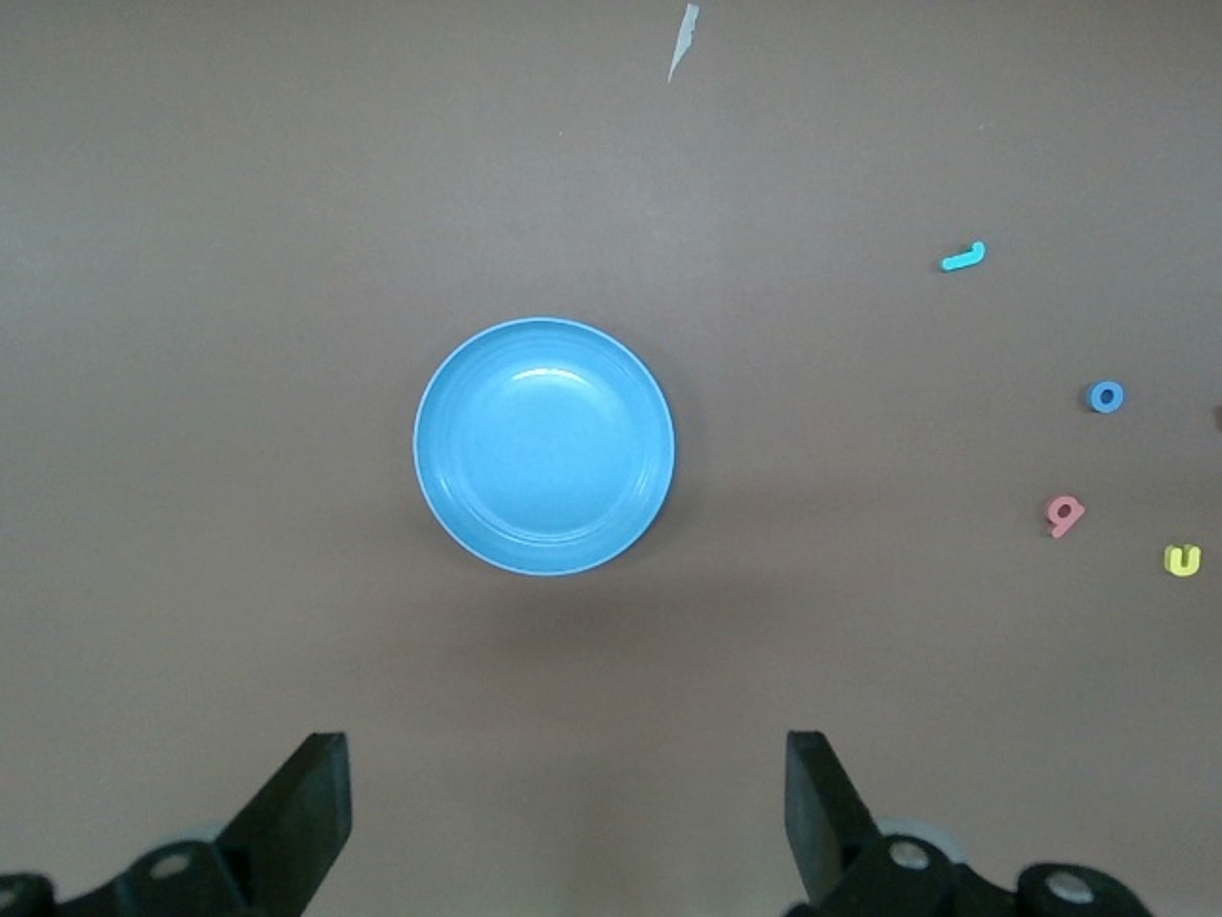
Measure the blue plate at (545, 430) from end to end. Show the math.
Real span ~ 19.5 cm
Edge pixels: (415, 446), (673, 446)
Span in pixels = 673 - 415 = 258 px
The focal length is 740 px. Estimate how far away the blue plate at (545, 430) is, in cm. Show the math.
Depth = focal length * real span / span in pixels = 740 * 19.5 / 258 = 55.9 cm
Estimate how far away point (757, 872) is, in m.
0.646
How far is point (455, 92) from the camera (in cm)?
53.6
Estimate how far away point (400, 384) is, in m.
0.575
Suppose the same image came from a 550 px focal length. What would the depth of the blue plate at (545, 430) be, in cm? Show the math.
Depth = focal length * real span / span in pixels = 550 * 19.5 / 258 = 41.6 cm
